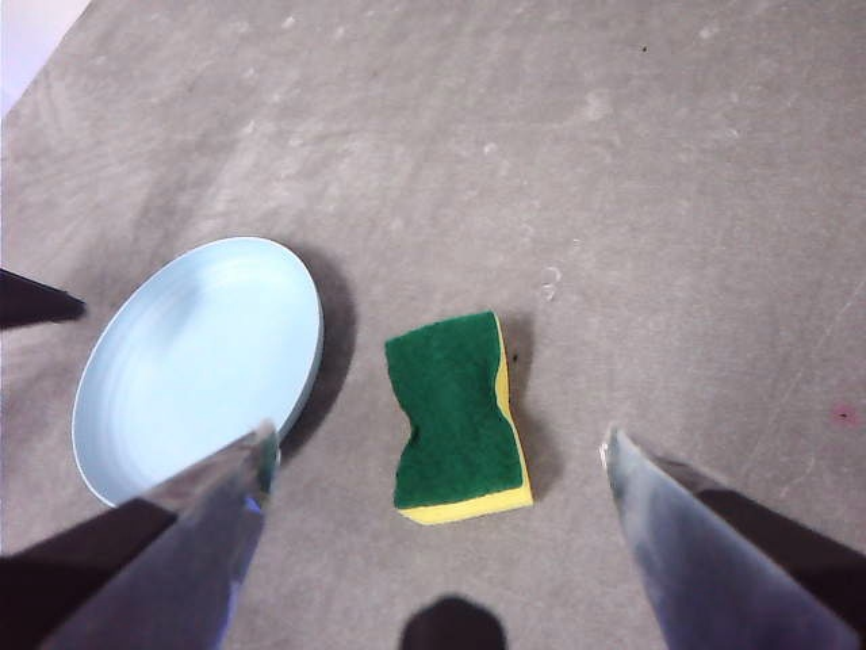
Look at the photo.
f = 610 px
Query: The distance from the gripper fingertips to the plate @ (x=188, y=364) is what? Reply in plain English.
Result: Straight-line range from the fingertips to the plate: 35.2 centimetres.
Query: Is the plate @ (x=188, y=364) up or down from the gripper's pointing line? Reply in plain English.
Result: In the gripper frame, pointing straight at the plate @ (x=188, y=364) requires the gripper to move down.
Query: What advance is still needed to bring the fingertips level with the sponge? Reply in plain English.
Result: The remaining forward travel before the fingers are even with the sponge is 15.4 centimetres.
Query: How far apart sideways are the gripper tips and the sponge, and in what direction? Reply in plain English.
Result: The left-right offset of the sponge with respect to the end effector is 0.6 centimetres right.
